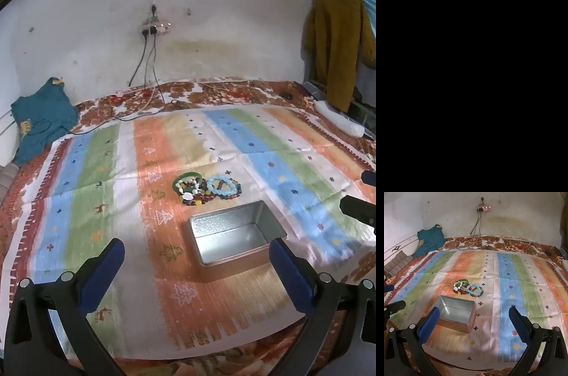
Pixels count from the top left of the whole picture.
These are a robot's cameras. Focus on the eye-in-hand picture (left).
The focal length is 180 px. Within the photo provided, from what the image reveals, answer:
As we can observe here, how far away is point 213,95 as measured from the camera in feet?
2.96

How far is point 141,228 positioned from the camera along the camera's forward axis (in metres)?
0.34

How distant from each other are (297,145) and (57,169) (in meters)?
0.88

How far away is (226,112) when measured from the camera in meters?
0.77

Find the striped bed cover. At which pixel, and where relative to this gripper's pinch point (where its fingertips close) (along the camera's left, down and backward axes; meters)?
(141, 162), offset (0.142, -0.111, -0.374)

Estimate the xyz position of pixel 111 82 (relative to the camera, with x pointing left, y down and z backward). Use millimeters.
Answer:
(478, -653, -885)

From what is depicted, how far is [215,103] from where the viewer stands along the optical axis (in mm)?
854

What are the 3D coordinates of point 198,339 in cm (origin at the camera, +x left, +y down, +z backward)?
(-1.1, 20.9, -18.0)

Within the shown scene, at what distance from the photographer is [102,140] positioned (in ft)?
2.02

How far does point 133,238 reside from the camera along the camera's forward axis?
31.8cm

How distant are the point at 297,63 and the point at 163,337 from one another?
5.581ft

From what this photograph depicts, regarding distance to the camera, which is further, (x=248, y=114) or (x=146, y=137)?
(x=248, y=114)

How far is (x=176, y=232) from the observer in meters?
0.33

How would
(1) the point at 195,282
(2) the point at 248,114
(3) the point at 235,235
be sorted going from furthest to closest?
(2) the point at 248,114 → (3) the point at 235,235 → (1) the point at 195,282

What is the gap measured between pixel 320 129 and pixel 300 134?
233mm

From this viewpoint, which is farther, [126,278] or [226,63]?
[226,63]

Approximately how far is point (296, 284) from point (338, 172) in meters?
0.61

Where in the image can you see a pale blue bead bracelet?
(220, 185)

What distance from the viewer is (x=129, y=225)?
0.34 meters

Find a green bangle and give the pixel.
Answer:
(188,178)
